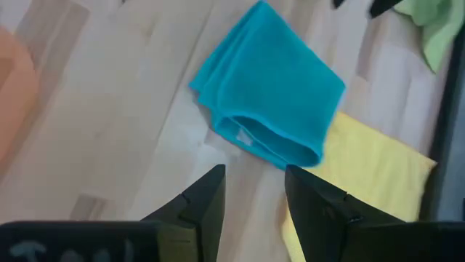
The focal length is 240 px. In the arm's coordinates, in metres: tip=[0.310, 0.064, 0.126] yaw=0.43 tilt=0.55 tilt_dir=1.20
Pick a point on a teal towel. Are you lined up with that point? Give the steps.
Teal towel: at (267, 86)
Going straight down, the gripper lands at: (186, 152)
Offset right in the image ≈ 0.087 m
Offset up in the image ≈ 0.074 m
Image right, in the arm's axes = (cos(yaw), sin(yaw)) = (cos(0.43), sin(0.43)) = (0.909, 0.417)
Image up, in the arm's axes = (-sin(yaw), cos(yaw)) = (-0.417, 0.909)
Move = offset right × image right + offset up × image up = 0.087 × (0.909, 0.417) + 0.074 × (-0.417, 0.909) = (0.048, 0.104) m
Target = tip + move = (0.310, 0.064) + (0.048, 0.104) = (0.358, 0.168) m
Distance to move = √(0.048² + 0.104²) = 0.115 m
Lined up (within 0.02 m)? 0.115 ≥ 0.02, so no
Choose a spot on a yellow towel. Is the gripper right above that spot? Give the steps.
Yellow towel: at (370, 166)
Going straight down, the gripper lands at: (186, 152)
Offset right in the image ≈ 0.279 m
Offset up in the image ≈ -0.027 m
Image right, in the arm's axes = (cos(yaw), sin(yaw)) = (cos(0.43), sin(0.43)) = (0.909, 0.417)
Image up, in the arm's axes = (-sin(yaw), cos(yaw)) = (-0.417, 0.909)
Move = offset right × image right + offset up × image up = 0.279 × (0.909, 0.417) + (-0.027) × (-0.417, 0.909) = (0.265, 0.092) m
Target = tip + move = (0.310, 0.064) + (0.265, 0.092) = (0.575, 0.156) m
Distance to move = √(0.265² + 0.092²) = 0.281 m
Lined up (within 0.02 m)? 0.281 ≥ 0.02, so no
